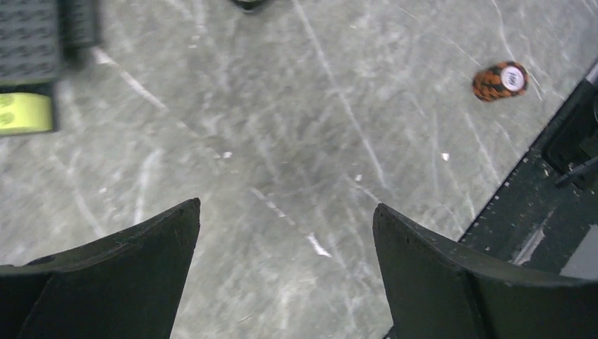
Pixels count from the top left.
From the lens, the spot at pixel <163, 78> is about 31.7 centimeters away.
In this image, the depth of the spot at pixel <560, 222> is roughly 35.5 centimeters.
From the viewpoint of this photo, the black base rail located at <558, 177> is 36.1 centimeters away.
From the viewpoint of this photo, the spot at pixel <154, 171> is 31.0 centimeters away.
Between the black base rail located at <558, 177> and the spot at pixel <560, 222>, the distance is 5.3 centimeters.
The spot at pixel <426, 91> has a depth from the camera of 35.1 centimeters.
